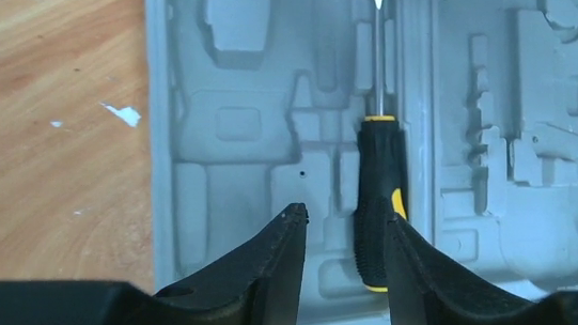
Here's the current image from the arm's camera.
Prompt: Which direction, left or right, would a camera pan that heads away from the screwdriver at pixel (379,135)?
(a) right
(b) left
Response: b

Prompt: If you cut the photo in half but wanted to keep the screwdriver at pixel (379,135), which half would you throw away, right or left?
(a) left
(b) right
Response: a

